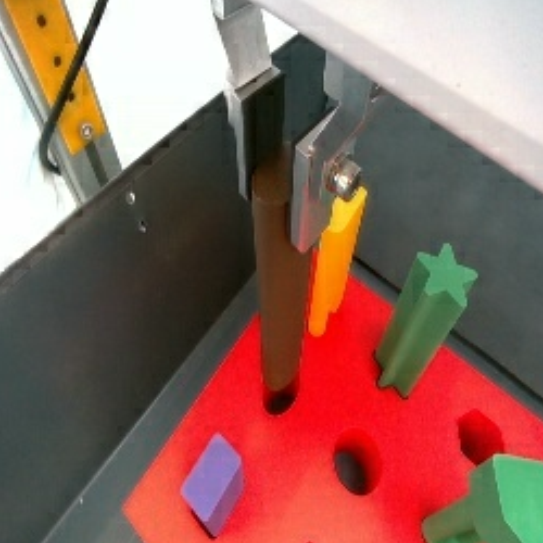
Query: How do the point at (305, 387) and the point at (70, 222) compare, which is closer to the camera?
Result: Depth-wise, of the point at (305, 387) and the point at (70, 222), the nearer is the point at (70, 222).
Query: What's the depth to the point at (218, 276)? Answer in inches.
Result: The distance between the lens and the point at (218, 276) is 13.5 inches.
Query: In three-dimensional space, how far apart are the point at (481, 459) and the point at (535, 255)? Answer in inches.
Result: The vector from the point at (481, 459) to the point at (535, 255) has a length of 5.9 inches.
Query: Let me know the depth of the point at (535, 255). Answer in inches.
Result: The estimated depth of the point at (535, 255) from the camera is 12.3 inches.
